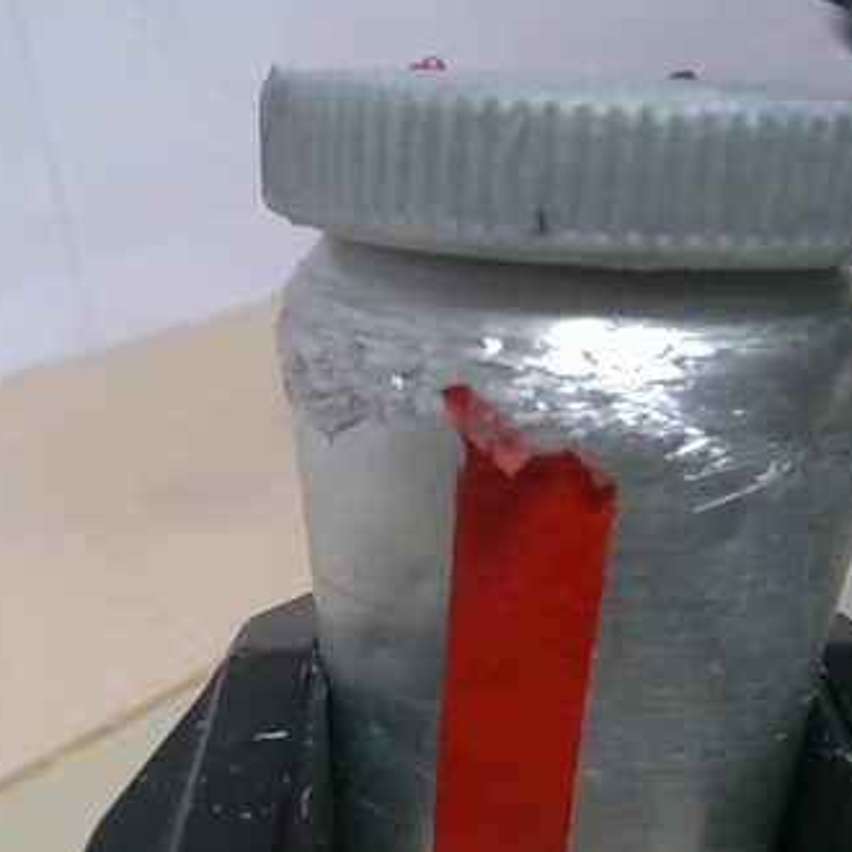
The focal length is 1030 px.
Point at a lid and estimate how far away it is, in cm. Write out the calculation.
Pixel: (662, 174)
Endpoints: (598, 264), (605, 80)
Apparent size = sqrt((605 - 598)^2 + (264 - 80)^2) = 184 px
Physical size ≈ 1.0 cm
Depth = focal length * physical size / apparent size = 1030 * 1.0 / 184 = 5.6 cm
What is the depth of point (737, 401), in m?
0.060
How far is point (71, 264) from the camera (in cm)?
68.2
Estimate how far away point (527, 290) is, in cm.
6.0
